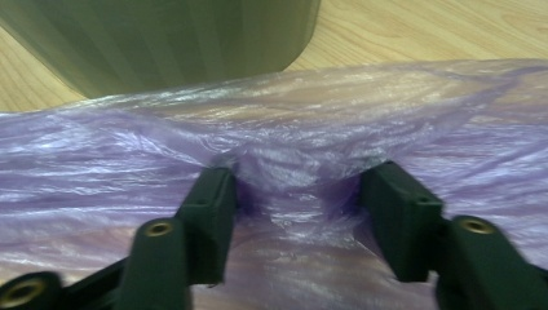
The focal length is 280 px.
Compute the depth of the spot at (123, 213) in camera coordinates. 9.3 cm
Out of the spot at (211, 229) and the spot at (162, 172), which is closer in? the spot at (211, 229)
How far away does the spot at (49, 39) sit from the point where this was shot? 10.3 cm
